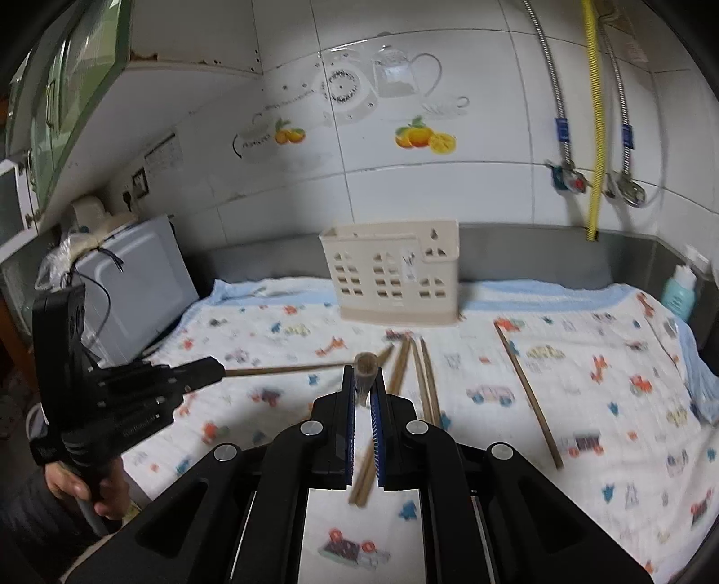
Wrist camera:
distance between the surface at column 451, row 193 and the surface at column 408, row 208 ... 8.2 centimeters
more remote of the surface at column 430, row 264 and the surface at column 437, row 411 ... the surface at column 430, row 264
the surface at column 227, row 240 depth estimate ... 61.1 centimeters
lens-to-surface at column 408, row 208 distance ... 46.3 centimeters
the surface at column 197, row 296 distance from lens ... 63.2 centimeters
